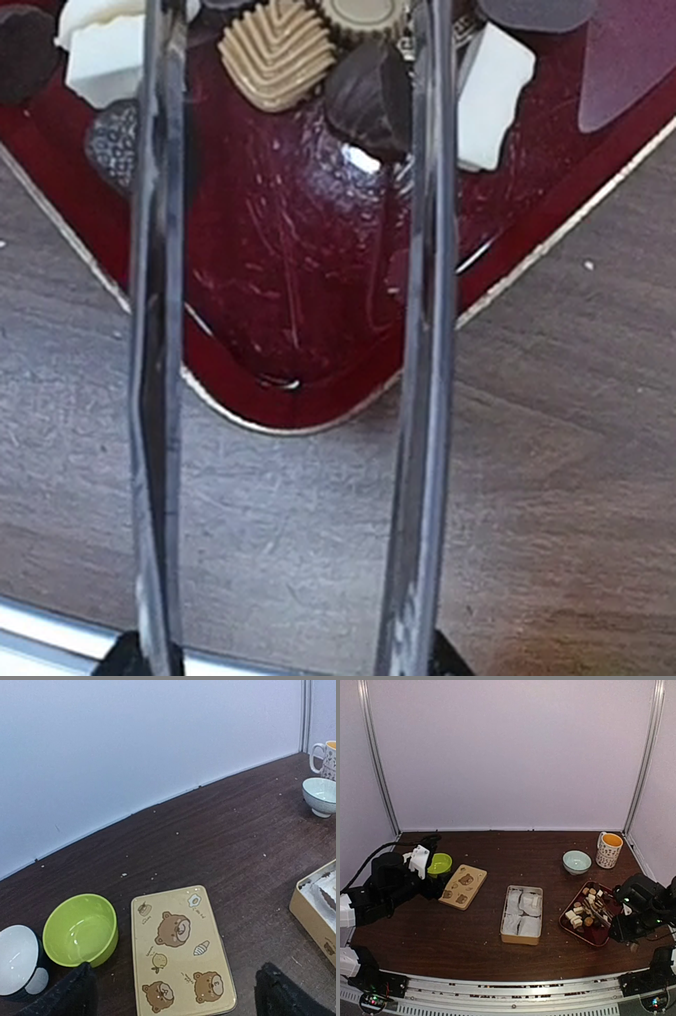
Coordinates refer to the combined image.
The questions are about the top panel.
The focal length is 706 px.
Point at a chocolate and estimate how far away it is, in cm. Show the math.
Pixel: (280, 53)
Opposite edges: (234, 86), (322, 20)
Apparent span = √((322 - 234)² + (86 - 20)²) = 110 px
True span ≈ 2.9 cm
Distance from the camera = focal length × true span / apparent span = 706 × 2.9 / 110 = 18.6 cm
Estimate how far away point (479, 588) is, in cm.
19.6
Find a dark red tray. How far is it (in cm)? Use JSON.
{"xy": [301, 312], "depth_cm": 19.5}
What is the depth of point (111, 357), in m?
0.204
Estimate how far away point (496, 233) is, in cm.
18.6
